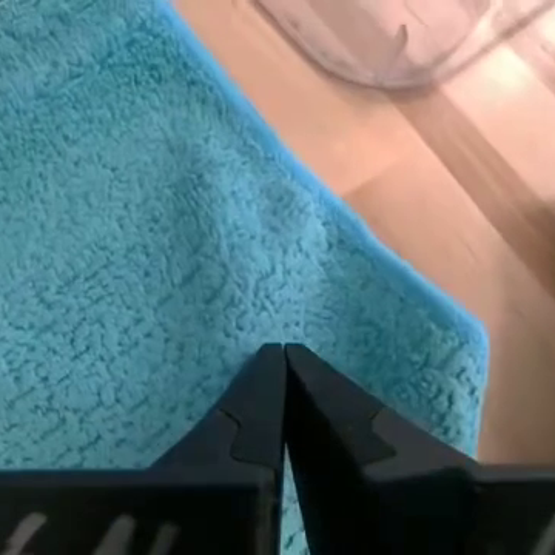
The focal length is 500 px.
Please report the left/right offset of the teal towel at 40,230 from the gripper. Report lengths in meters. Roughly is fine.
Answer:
left by 0.06 m
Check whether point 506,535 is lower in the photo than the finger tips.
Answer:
yes
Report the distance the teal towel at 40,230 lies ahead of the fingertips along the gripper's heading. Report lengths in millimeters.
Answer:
24 mm
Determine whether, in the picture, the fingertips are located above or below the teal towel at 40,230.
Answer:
below
